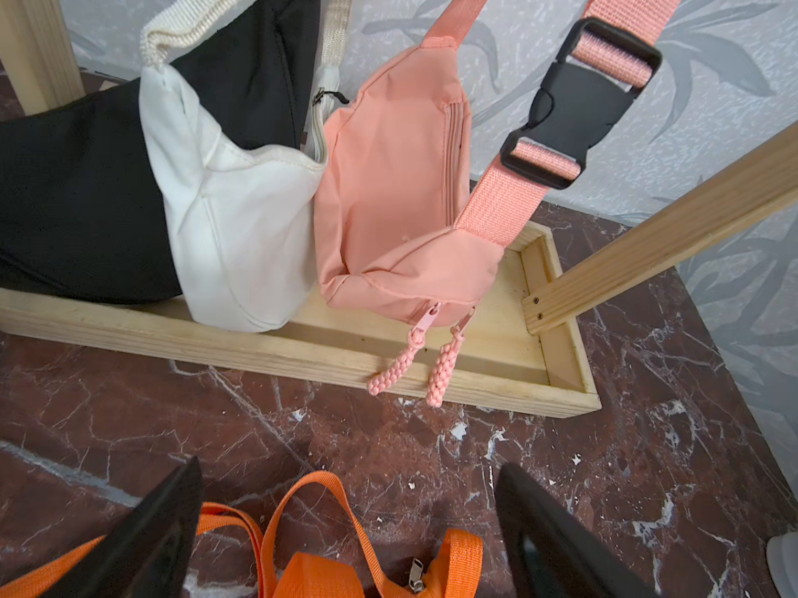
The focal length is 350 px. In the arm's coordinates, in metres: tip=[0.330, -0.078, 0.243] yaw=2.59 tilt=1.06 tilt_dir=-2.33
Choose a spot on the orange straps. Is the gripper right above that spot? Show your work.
Orange straps: pixel (270, 545)
Where the gripper would land: (245, 505)
Offset right in the image ≈ 0.020 m
Offset up in the image ≈ -0.024 m
Image right, in the arm's axes = (cos(yaw), sin(yaw)) = (cos(2.59), sin(2.59)) = (-0.852, 0.524)
Image up, in the arm's axes = (-sin(yaw), cos(yaw)) = (-0.524, -0.852)
Move = offset right · image right + offset up · image up = 0.020 · (-0.852, 0.524) + (-0.024) · (-0.524, -0.852) = (-0.004, 0.031) m
Goal = tip + move = (0.330, -0.078) + (-0.004, 0.031) = (0.326, -0.047) m
Distance to move = √((-0.004)² + 0.031²) = 0.031 m
Lined up (within 0.02 m)? 0.031 ≥ 0.02, so no
